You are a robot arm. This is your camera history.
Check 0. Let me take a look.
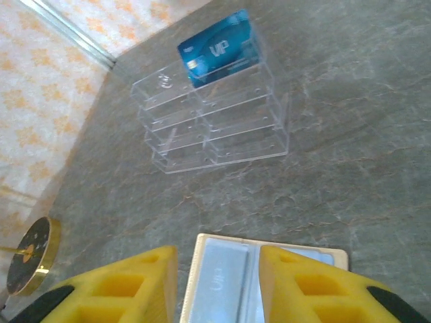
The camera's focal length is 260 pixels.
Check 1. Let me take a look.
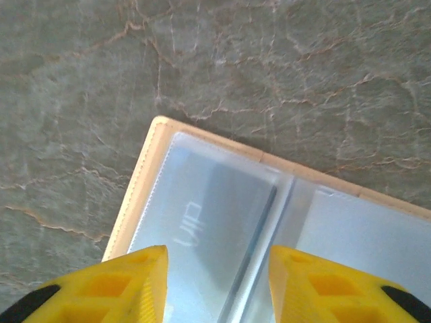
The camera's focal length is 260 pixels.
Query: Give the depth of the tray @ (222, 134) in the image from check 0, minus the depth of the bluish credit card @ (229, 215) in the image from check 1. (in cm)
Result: 21.1
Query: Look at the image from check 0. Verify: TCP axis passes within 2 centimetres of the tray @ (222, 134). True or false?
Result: false
